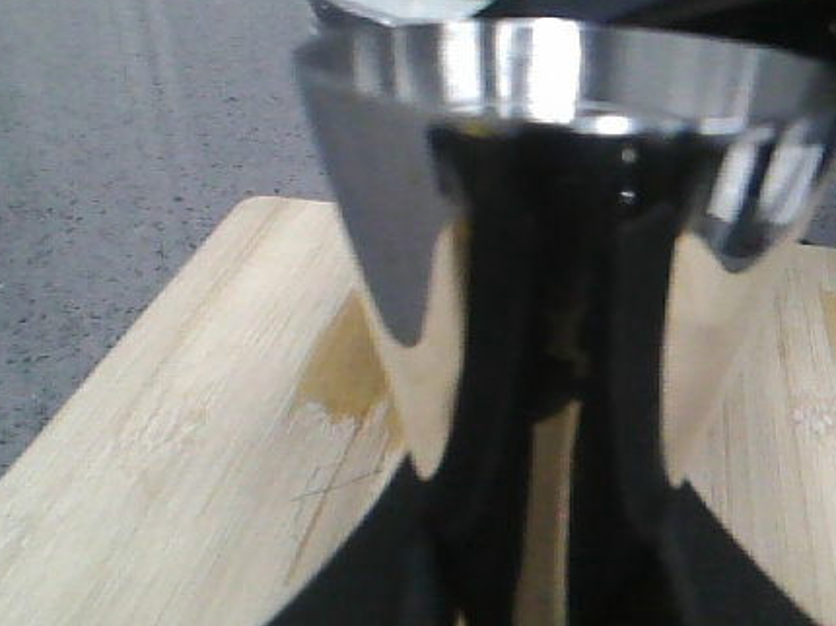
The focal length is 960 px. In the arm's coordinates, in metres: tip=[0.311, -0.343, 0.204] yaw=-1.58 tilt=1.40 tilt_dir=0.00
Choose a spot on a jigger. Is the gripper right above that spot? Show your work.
Jigger: at (570, 199)
Going straight down, the gripper lands: below the image
Gap right in the image ≈ 0.003 m
Gap up in the image ≈ -0.033 m, after correcting for the viewing angle (in raw pixels, the point is above the landing spot)
Image right, in the arm's axes = (cos(yaw), sin(yaw)) = (cos(-1.58), sin(-1.58)) = (-0.009, -1.000)
Image up, in the arm's axes = (-sin(yaw), cos(yaw)) = (1.000, -0.009)
Move = gap right × image right + gap up × image up = 0.003 × (-0.009, -1.000) + (-0.033) × (1.000, -0.009) = (-0.033, -0.003) m
Goal = tip + move = (0.311, -0.343) + (-0.033, -0.003) = (0.278, -0.346) m
Distance to move = √((-0.033)² + (-0.003)²) = 0.033 m
Lined up (within 0.02 m)? 0.033 ≥ 0.02, so no
